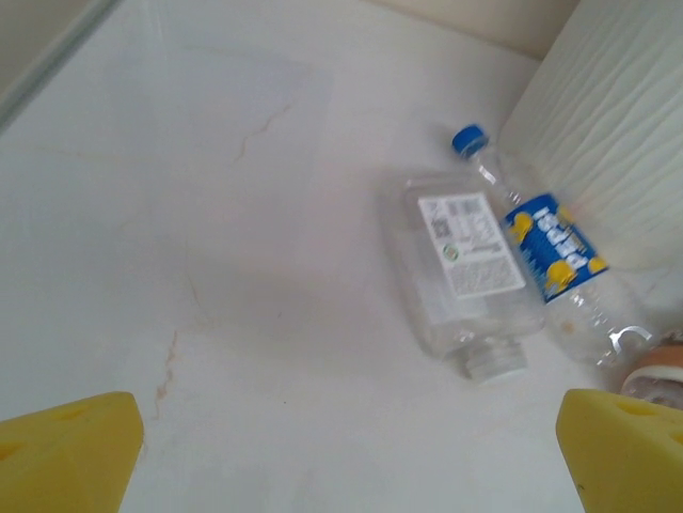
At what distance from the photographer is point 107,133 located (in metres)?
0.353

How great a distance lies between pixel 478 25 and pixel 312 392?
49.3 centimetres

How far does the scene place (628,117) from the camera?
0.288m

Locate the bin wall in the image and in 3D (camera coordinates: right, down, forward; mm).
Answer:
(615, 139), at (199, -85, 303)

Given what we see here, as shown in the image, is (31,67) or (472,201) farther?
(31,67)

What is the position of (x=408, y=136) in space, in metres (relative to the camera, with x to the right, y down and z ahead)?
(0.067, -0.121, 0.424)

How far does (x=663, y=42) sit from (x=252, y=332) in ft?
1.059

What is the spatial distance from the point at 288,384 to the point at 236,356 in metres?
0.041

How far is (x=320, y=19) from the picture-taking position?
48.7 cm

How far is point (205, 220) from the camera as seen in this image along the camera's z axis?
333 millimetres

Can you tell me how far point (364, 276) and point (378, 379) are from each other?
8.2cm

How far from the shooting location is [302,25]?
47.6cm

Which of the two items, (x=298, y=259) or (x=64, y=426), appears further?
(x=298, y=259)

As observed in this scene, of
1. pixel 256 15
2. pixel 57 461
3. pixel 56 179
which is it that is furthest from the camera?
pixel 256 15

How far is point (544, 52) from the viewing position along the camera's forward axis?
0.540 m

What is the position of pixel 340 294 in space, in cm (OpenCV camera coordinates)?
(-0.1, 3.0, 32.6)

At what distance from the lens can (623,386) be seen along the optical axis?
0.312 metres

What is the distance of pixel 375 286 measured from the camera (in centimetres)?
33.5
